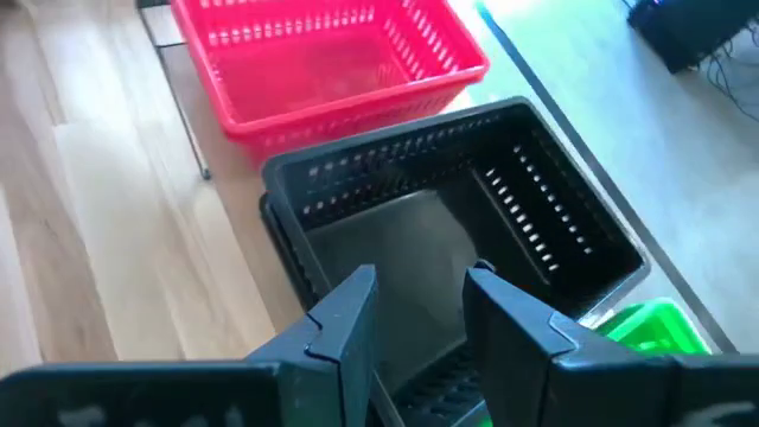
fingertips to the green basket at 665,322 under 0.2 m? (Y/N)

Y

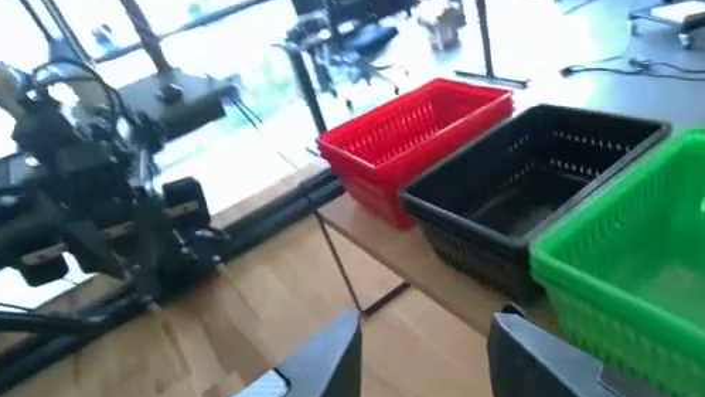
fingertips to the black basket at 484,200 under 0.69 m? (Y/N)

Y

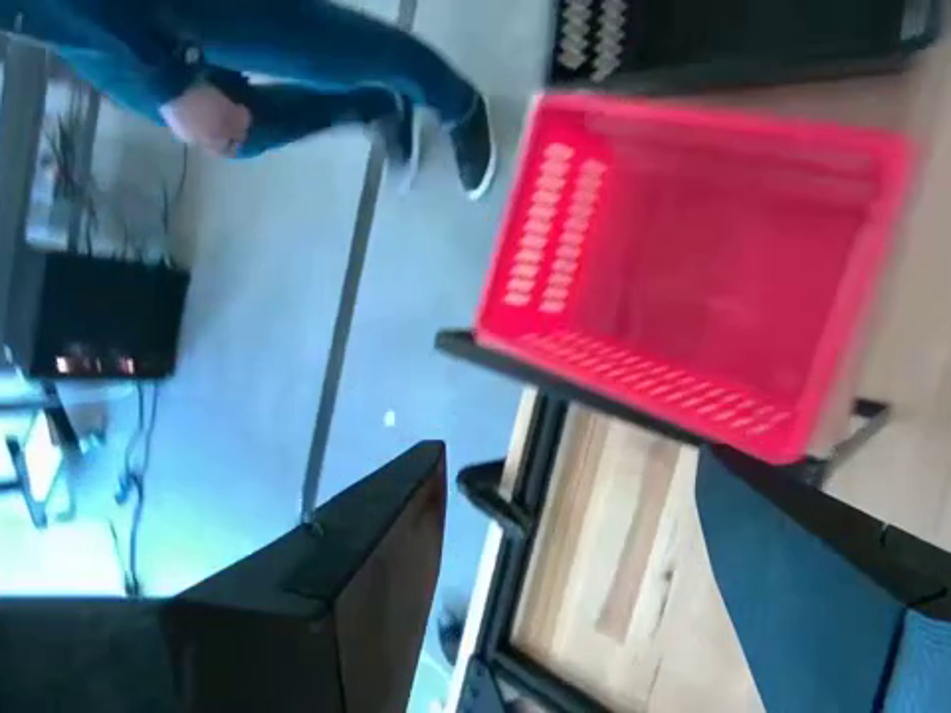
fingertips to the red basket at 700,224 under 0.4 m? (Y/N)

Y

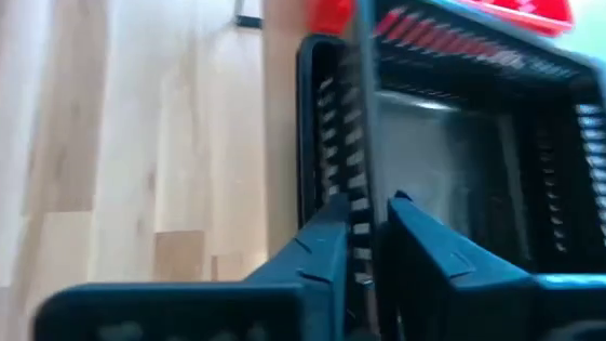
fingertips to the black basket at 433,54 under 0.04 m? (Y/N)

N

